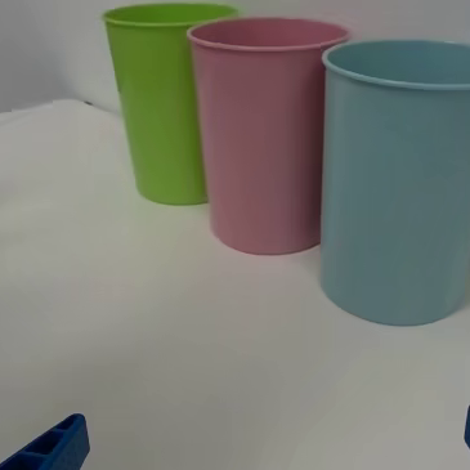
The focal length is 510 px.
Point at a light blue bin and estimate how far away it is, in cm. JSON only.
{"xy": [415, 186], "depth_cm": 39.7}
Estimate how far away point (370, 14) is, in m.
0.522
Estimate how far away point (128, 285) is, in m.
0.533
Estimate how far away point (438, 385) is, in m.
0.418
